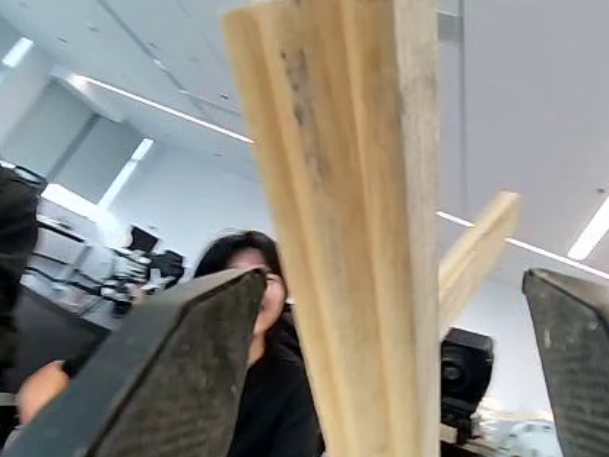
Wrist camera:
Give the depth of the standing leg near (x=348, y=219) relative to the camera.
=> 81 millimetres
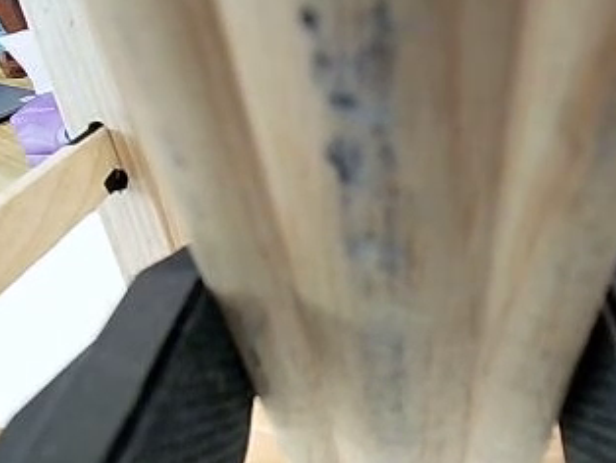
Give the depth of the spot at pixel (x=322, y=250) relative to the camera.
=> 63 millimetres
